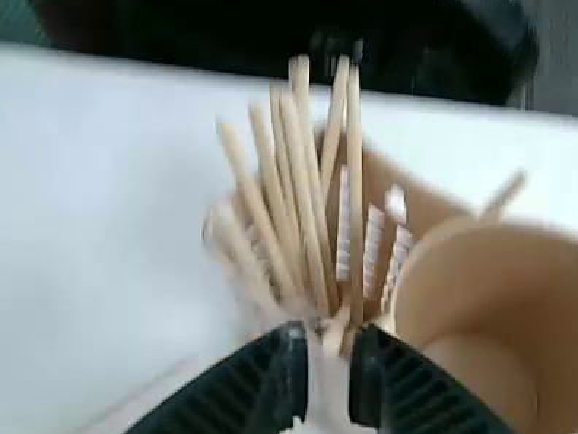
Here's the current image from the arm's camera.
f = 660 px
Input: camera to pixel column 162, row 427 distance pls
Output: Around 4.0 in.
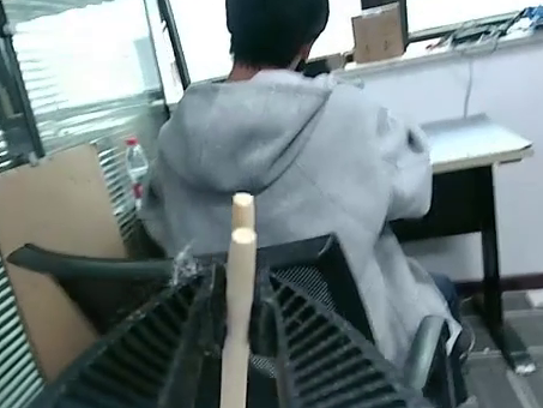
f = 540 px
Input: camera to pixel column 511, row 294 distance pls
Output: Around 86.8 in.
